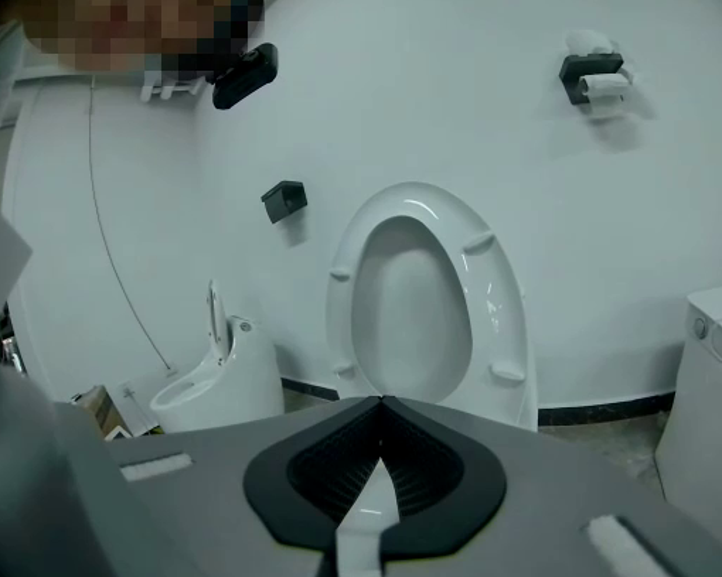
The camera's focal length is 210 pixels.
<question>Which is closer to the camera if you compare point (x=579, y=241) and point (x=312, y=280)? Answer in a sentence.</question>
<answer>I'd say point (x=579, y=241).</answer>
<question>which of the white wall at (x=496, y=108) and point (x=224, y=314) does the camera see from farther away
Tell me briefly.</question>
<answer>Probably point (x=224, y=314).</answer>
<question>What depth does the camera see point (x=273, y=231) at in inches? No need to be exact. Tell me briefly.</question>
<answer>Looks like 40 inches.</answer>
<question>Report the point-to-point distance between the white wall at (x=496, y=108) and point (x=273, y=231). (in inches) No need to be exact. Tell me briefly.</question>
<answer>Around 40 inches, point to point.</answer>
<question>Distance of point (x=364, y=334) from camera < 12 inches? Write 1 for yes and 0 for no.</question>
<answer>0</answer>
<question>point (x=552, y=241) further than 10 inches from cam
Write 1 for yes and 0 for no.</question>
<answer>1</answer>
